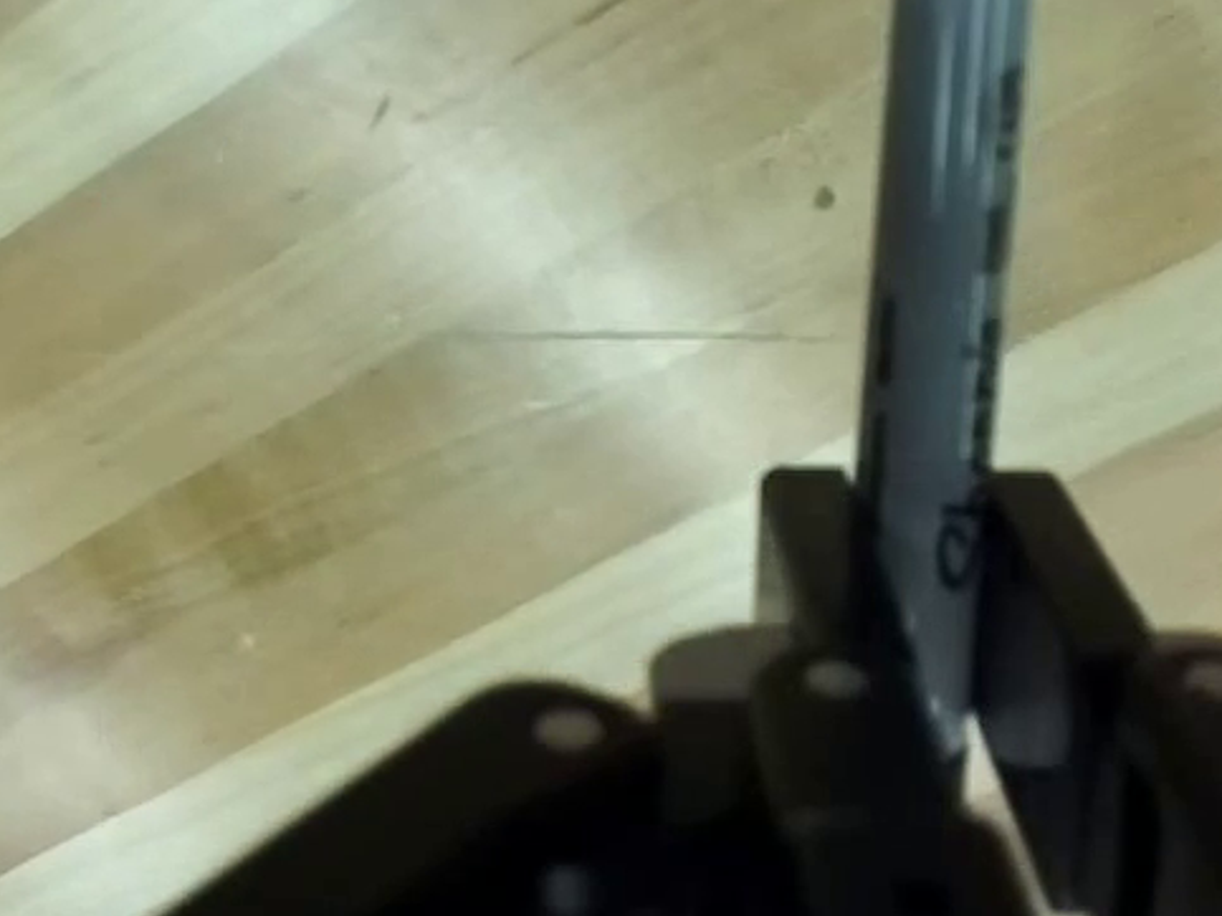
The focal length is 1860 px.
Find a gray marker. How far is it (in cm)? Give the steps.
Location: (952, 117)
Edge pixels: (877, 237), (1008, 247)
Span in the image = √((1008 − 877)² + (247 − 237)²) = 131 px
Real span ≈ 1.1 cm
Depth = focal length × real span / span in the image = 1860 × 1.1 / 131 = 15.6 cm
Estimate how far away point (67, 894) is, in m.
0.360
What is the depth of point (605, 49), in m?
0.276
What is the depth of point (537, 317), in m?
0.297
